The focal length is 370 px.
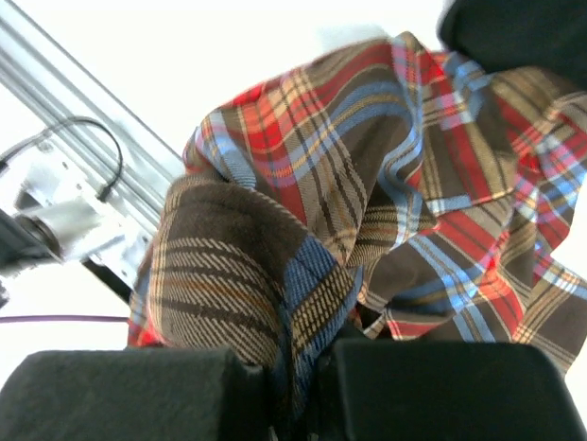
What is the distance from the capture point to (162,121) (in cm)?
34.8

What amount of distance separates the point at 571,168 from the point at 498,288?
0.313 ft

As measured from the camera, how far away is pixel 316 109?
7.73 inches

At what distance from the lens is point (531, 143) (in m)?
0.251

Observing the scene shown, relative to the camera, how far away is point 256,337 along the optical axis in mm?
82

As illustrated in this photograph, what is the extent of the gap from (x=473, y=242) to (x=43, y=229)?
0.349 metres

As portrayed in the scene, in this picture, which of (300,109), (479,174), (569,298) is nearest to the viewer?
(300,109)

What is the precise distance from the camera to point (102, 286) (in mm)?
443

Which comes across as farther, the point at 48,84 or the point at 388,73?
the point at 48,84

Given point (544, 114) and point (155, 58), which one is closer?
point (544, 114)

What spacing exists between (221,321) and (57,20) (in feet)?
1.308

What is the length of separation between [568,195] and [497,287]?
0.279 ft

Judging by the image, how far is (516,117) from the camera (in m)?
0.251

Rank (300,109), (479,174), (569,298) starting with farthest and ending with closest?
(569,298) > (479,174) > (300,109)

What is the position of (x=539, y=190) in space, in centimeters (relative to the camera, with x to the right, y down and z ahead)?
(17.4, -2.1, 26.1)

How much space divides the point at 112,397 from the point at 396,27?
299 millimetres

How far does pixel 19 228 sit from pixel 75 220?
0.198ft

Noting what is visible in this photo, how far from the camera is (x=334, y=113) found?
0.641 feet

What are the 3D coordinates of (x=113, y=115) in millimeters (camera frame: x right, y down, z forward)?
(-179, -104, 366)

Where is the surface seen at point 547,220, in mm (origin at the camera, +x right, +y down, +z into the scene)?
(187, 0, 271)

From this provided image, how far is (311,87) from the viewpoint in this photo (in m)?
0.204

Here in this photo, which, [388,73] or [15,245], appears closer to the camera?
[388,73]

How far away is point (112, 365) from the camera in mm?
32
